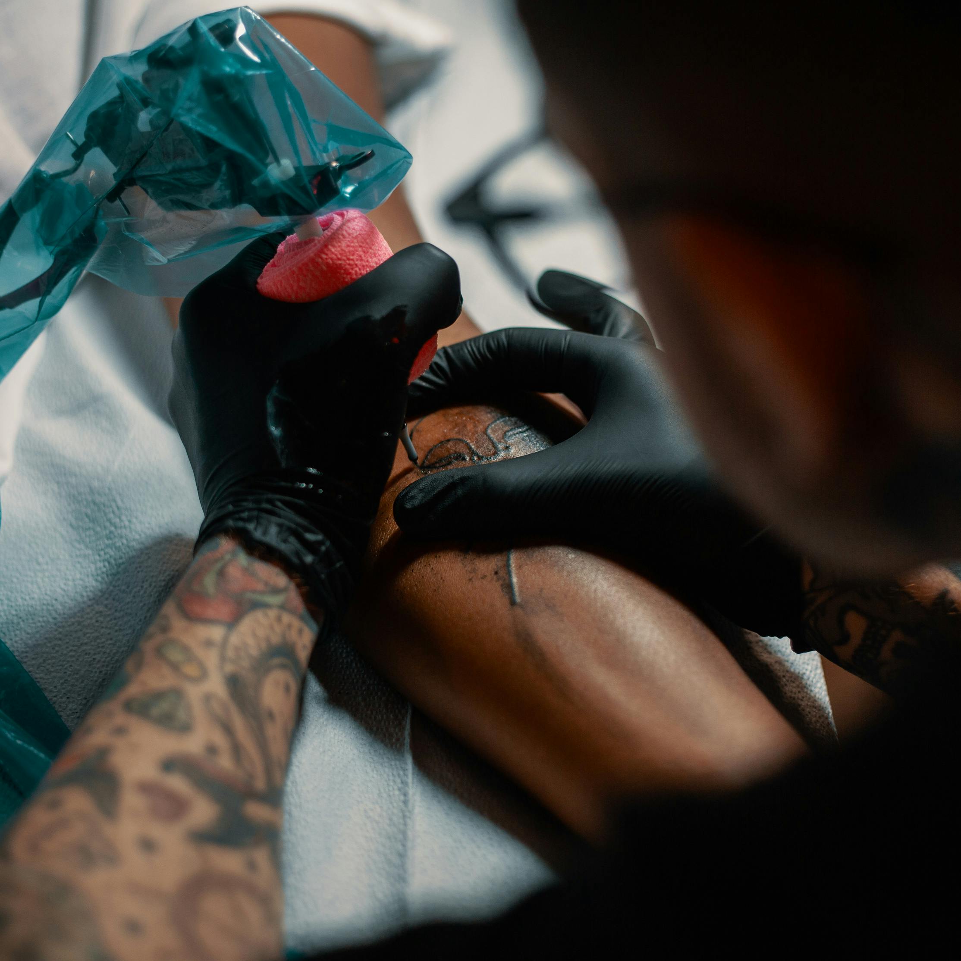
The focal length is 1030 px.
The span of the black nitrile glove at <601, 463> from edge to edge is 3 inches.
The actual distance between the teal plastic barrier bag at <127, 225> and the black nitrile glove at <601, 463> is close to 8 inches.
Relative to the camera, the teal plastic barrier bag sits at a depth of 16 inches.
